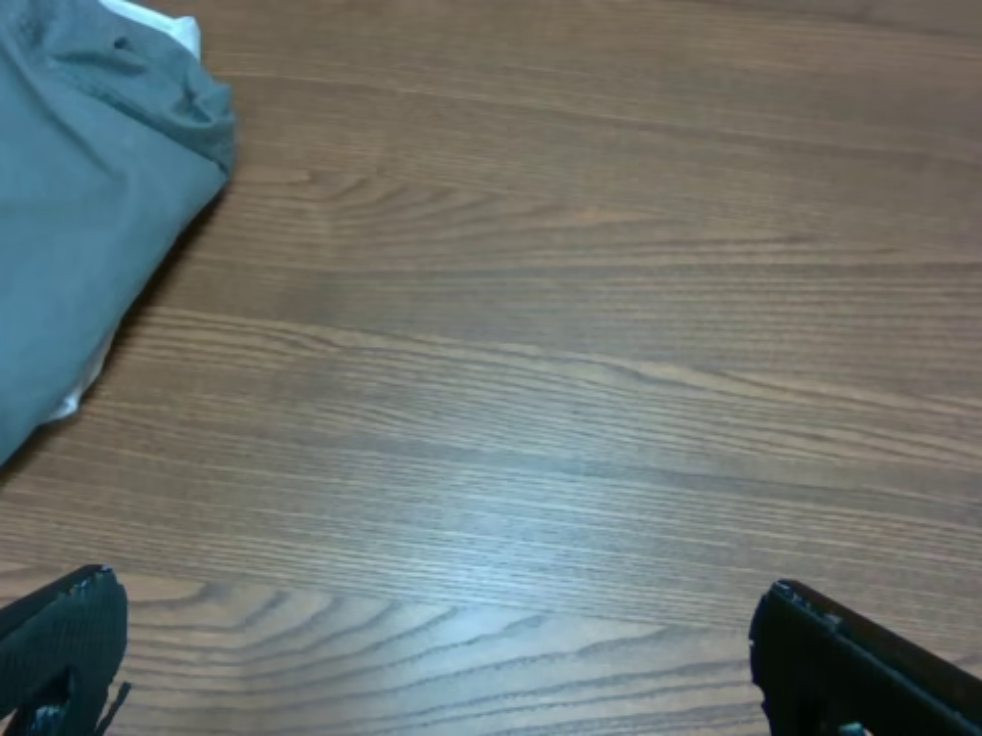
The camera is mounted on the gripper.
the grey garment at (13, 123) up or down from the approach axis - up
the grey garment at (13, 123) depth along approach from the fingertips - 317mm
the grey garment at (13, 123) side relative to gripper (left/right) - left
